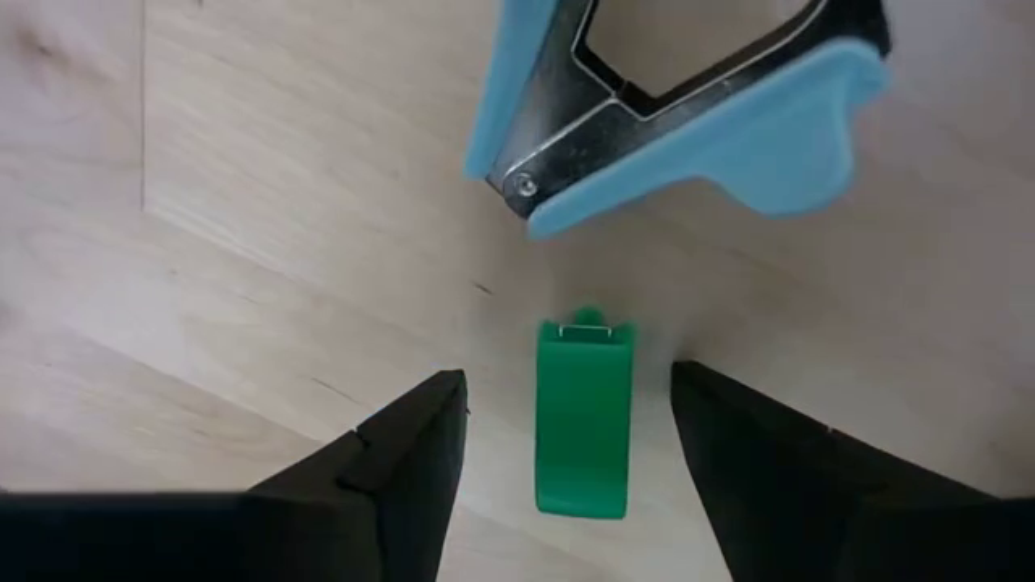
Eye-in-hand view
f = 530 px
Query: So how long's the tiny green block at pixel 582,422?
A: 8 cm
B: 4 cm
C: 2 cm
D: 1 cm
Result: B
